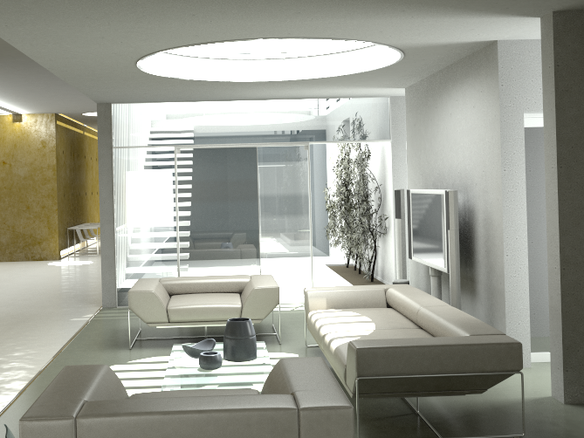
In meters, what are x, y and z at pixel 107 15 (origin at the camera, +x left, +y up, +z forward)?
(1.20, 1.33, 4.93)

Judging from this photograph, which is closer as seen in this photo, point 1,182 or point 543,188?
point 543,188

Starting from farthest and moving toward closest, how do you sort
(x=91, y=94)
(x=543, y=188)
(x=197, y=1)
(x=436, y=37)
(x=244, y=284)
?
1. (x=91, y=94)
2. (x=244, y=284)
3. (x=543, y=188)
4. (x=436, y=37)
5. (x=197, y=1)

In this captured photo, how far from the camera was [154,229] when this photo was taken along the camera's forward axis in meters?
10.2

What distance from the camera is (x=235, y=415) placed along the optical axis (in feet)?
11.3

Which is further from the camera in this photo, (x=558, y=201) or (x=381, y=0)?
(x=558, y=201)

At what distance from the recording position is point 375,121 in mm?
10383

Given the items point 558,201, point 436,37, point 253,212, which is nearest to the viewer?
point 558,201

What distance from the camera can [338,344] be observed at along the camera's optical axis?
18.3 feet

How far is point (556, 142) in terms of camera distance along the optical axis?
17.8 ft

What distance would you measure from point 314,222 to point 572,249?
36.6 ft

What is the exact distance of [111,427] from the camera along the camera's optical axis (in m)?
3.39

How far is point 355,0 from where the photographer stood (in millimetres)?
4817

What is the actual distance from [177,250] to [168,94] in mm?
2101

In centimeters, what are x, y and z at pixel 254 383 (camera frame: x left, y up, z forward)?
(26, -113, 537)

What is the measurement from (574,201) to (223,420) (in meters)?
3.19

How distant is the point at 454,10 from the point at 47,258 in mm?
13678

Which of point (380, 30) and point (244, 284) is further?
point (244, 284)

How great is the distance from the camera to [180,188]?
10.1 m

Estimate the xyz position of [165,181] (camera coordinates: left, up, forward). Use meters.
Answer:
(1.68, 0.50, 10.15)

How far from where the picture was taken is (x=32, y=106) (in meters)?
15.5

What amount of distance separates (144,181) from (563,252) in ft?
19.9

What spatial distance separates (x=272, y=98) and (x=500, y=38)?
4228 mm
